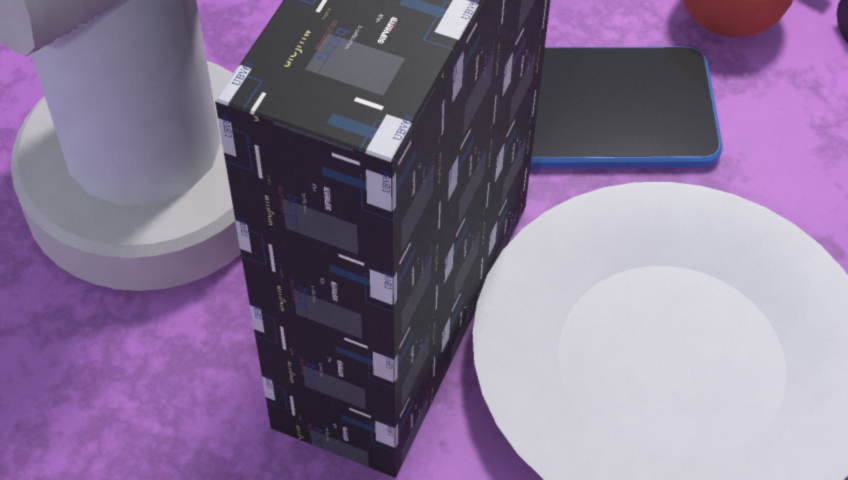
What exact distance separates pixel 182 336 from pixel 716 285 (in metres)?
0.248

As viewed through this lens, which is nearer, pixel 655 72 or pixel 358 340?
pixel 358 340

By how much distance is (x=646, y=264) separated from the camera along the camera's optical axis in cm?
65.1

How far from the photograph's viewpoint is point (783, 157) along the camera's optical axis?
694 mm

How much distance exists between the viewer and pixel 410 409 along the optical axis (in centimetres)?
56.9

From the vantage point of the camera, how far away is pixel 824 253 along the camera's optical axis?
2.096 ft

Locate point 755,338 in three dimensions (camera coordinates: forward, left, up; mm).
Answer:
(629, -150, -45)

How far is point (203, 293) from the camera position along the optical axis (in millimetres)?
644

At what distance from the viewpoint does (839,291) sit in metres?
0.629

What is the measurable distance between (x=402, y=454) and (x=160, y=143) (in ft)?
0.557

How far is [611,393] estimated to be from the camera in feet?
2.006

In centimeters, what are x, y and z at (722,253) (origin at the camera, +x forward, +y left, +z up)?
(64.9, -14.0, -0.6)

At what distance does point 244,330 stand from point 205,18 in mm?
199

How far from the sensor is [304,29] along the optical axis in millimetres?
442

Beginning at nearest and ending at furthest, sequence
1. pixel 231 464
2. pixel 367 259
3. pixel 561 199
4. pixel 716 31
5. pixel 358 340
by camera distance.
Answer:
1. pixel 367 259
2. pixel 358 340
3. pixel 231 464
4. pixel 561 199
5. pixel 716 31

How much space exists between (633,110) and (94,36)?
0.933 feet

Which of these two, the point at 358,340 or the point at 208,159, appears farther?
the point at 208,159
